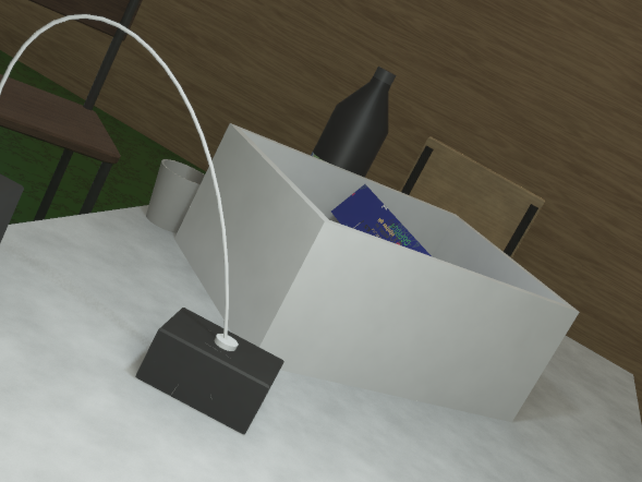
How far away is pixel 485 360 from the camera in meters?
1.061

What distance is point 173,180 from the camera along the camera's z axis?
3.777ft

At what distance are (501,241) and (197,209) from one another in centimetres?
179.8

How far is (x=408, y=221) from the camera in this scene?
1.289 meters

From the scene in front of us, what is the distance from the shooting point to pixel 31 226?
3.204 ft

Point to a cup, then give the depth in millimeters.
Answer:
(172, 194), 1158 millimeters

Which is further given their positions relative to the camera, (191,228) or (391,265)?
(191,228)

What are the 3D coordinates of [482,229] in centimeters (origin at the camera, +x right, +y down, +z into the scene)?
(51.3, -3.6, 278.5)

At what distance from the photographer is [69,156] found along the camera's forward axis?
8.934 ft

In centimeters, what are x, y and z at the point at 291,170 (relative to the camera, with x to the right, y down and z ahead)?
(-3.9, -9.3, 117.3)

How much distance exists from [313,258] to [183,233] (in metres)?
0.303

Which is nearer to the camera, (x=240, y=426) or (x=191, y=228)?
(x=240, y=426)

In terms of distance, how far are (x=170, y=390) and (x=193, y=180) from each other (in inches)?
19.51

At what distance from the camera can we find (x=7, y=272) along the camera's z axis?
0.849 meters

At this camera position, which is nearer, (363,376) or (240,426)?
(240,426)

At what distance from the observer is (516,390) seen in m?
1.108

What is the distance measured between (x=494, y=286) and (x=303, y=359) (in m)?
0.241

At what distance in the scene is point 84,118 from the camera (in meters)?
2.569
